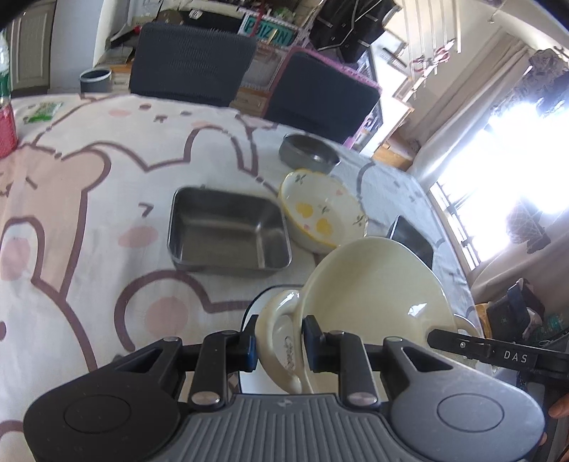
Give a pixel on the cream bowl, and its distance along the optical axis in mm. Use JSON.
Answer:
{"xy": [377, 284], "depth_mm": 201}

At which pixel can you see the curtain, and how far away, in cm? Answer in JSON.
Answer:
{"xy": [473, 117], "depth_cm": 186.4}

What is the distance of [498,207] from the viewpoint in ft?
6.34

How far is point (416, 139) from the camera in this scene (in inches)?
103.20

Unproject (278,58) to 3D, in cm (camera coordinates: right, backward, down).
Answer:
(-3.3, -149.0, -142.9)

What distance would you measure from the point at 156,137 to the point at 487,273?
2.47 m

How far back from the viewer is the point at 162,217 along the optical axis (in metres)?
0.31

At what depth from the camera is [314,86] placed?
0.83m

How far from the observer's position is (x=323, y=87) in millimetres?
834

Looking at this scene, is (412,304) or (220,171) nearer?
(412,304)

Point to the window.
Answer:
[516, 178]

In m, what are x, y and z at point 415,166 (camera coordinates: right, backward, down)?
(1.420, -2.484, -1.007)

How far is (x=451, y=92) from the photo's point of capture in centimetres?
207.8

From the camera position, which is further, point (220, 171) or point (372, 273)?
point (220, 171)

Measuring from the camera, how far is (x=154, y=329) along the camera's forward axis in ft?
0.78

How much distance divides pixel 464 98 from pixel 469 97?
12.7cm

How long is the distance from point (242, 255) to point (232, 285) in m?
0.04

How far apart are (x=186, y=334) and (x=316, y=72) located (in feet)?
3.11

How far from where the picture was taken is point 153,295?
0.26 meters

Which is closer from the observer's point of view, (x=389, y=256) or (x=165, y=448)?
(x=165, y=448)
